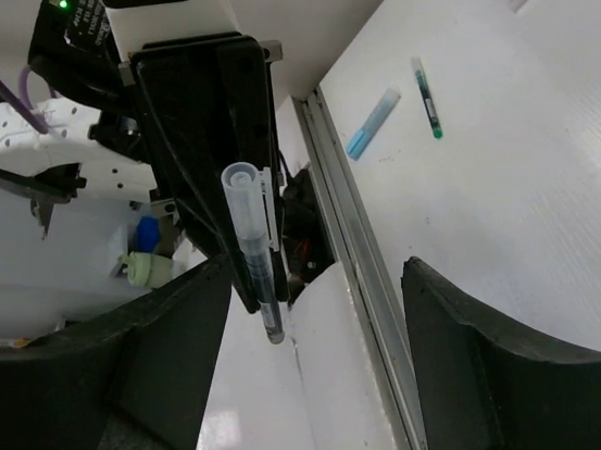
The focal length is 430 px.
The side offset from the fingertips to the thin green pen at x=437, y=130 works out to 0.135 metres right.
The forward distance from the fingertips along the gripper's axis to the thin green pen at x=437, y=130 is 0.340 metres.
